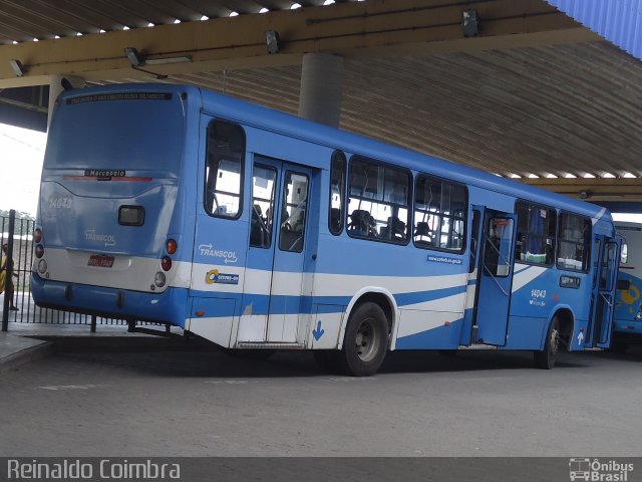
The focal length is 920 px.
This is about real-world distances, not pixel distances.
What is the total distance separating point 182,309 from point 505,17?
9.68m

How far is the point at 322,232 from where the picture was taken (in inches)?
468

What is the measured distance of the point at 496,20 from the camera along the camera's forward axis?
56.0 feet

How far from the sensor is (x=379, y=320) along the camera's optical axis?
1291cm

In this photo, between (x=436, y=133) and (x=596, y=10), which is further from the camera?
(x=436, y=133)

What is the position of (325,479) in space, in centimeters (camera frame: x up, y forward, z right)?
(-169, 654, 3)

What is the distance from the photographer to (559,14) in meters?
16.1

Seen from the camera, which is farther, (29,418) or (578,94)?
(578,94)

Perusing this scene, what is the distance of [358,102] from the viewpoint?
2947cm

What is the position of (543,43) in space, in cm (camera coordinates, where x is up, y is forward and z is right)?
(366, 1714, 412)

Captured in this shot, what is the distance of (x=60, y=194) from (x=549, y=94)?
17.9 meters

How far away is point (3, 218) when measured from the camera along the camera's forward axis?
14.7 meters

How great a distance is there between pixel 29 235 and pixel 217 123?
4943 millimetres

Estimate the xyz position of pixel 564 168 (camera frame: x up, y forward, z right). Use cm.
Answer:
(296, 3756, 989)

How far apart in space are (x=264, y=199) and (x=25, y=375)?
3402 mm

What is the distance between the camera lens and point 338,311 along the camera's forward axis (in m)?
12.2

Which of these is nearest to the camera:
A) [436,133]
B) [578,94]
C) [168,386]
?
[168,386]

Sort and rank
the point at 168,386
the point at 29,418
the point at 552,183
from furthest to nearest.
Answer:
the point at 552,183 → the point at 168,386 → the point at 29,418

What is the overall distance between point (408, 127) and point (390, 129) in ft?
2.90

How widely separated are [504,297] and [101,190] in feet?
24.9

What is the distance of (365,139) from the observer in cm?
1283

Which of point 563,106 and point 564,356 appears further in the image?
point 563,106

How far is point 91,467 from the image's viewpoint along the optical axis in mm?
6215
